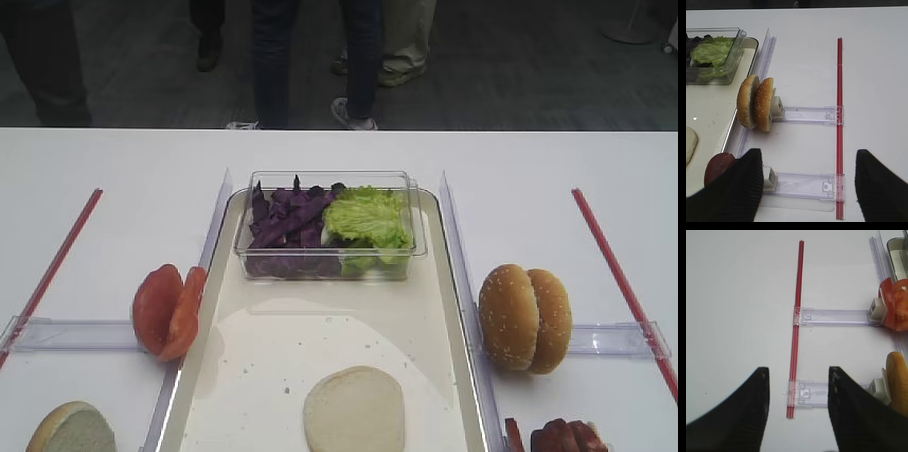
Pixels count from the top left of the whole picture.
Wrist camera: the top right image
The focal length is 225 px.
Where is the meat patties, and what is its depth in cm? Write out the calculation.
Position in the image: (718, 168)
Edge pixels: (704, 176), (731, 154)
Apparent size = √((731 − 704)² + (176 − 154)²) = 35 px
Actual size ≈ 4.6 cm
Distance = focal length × actual size ÷ apparent size = 225 × 4.6 ÷ 35 = 29.6 cm
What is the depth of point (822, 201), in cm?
32.3
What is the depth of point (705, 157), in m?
0.376
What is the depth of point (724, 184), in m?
0.082
